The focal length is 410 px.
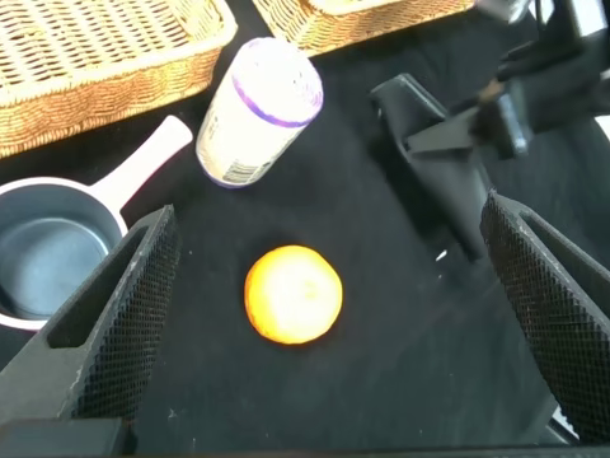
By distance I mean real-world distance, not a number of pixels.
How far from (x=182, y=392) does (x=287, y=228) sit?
6.03 inches

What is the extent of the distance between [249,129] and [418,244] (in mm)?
228

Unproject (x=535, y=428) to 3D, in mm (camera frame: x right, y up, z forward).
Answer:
(236, -204, 422)

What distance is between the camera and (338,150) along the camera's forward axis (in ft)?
1.342

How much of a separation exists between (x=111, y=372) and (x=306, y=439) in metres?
0.265

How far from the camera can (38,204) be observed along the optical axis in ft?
0.836

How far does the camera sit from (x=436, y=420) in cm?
36.8

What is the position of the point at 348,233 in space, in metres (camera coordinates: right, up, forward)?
(0.041, -0.004, 0.385)

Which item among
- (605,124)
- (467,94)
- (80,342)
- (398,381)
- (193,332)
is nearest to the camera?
(80,342)

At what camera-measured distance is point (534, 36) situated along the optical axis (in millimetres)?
661

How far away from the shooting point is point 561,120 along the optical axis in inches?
11.87

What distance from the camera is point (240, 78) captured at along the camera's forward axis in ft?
0.840

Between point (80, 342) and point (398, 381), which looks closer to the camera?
point (80, 342)

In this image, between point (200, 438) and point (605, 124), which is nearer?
point (200, 438)

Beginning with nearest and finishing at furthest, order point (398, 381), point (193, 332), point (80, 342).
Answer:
point (80, 342) < point (193, 332) < point (398, 381)

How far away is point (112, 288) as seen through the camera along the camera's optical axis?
90 millimetres

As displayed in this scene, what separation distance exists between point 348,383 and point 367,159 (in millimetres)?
218

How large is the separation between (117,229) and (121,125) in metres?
0.111

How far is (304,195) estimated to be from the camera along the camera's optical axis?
0.375 meters

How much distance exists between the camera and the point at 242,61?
0.257 meters

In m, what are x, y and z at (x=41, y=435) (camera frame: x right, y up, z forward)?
(-0.038, -0.030, 0.059)

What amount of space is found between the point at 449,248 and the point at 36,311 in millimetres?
375

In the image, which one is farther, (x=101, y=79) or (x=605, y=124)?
(x=605, y=124)
